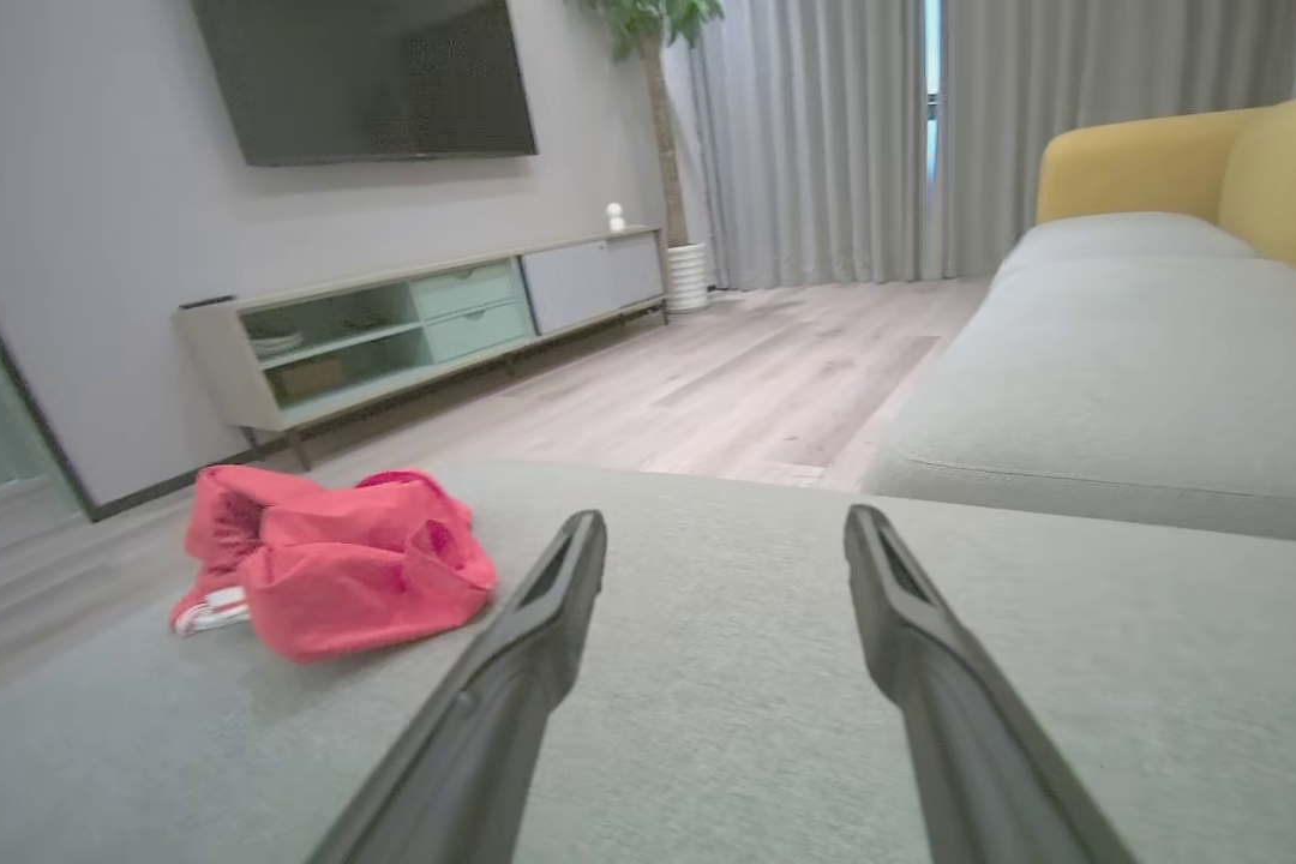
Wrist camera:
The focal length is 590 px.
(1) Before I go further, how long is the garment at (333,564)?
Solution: About 18.1 cm.
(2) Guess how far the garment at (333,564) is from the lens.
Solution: About 30.4 cm.
